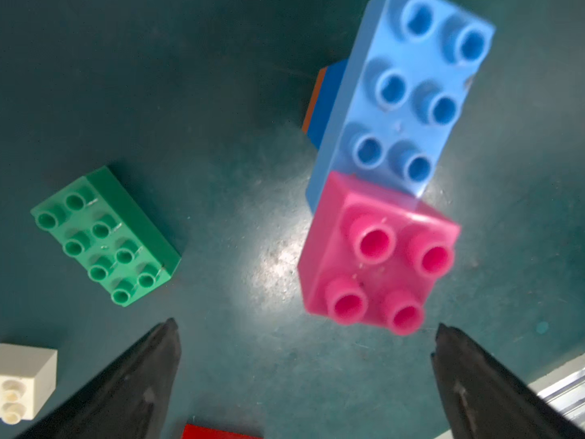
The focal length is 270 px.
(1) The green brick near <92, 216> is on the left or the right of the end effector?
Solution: It's left for the green brick near <92, 216>.
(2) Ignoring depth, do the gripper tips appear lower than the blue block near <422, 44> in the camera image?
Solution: Yes.
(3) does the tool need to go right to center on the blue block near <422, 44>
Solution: Yes.
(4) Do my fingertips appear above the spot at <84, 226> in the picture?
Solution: No.
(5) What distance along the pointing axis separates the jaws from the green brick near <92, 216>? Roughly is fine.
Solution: 0.05 m or so.
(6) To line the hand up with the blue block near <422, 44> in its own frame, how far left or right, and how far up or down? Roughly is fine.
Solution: It's 0.03 m to the right and 0.09 m up.
